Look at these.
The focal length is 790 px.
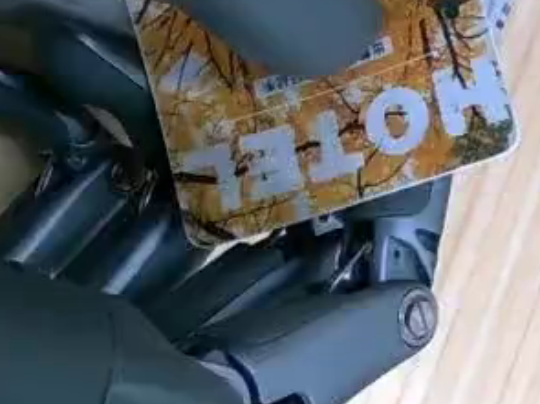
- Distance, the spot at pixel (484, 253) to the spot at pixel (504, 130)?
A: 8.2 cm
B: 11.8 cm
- A: 8.2 cm
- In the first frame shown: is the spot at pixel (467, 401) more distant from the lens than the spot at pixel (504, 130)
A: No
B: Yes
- B: Yes
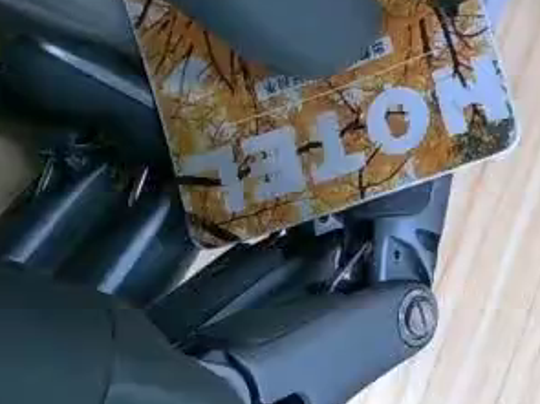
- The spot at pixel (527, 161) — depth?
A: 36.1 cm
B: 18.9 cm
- B: 18.9 cm
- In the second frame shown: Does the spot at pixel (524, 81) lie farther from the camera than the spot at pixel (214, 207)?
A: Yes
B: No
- A: Yes
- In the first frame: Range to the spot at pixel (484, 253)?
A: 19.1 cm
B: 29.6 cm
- A: 19.1 cm
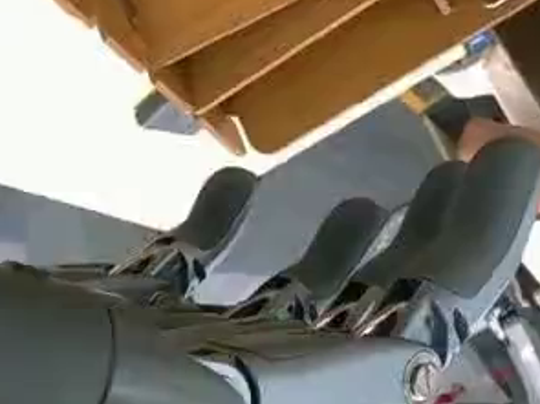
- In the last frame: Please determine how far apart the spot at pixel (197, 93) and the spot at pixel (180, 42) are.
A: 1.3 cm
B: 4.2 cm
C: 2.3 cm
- C: 2.3 cm
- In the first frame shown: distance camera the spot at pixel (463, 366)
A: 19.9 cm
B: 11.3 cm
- A: 19.9 cm
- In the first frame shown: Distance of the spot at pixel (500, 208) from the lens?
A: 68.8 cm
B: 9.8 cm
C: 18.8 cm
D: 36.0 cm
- C: 18.8 cm
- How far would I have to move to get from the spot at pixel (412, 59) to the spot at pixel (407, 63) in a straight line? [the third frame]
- 0.3 cm.
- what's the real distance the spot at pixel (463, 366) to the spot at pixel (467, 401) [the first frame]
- 1.0 cm.
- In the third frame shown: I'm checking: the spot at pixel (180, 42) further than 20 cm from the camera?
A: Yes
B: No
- A: Yes
